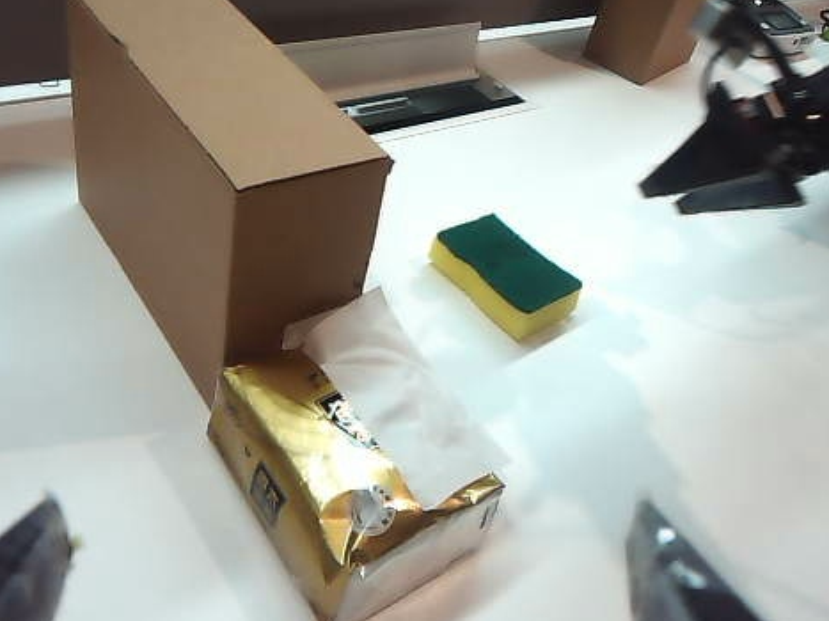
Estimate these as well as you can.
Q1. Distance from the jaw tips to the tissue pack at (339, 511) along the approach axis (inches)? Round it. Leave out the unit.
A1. 8

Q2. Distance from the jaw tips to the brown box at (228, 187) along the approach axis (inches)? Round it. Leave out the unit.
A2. 11

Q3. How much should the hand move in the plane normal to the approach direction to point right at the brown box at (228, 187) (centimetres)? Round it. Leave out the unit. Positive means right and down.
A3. (-9, 10)

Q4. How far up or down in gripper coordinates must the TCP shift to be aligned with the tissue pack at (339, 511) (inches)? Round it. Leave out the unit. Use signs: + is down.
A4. 9

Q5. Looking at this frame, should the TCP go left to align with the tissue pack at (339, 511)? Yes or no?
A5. yes

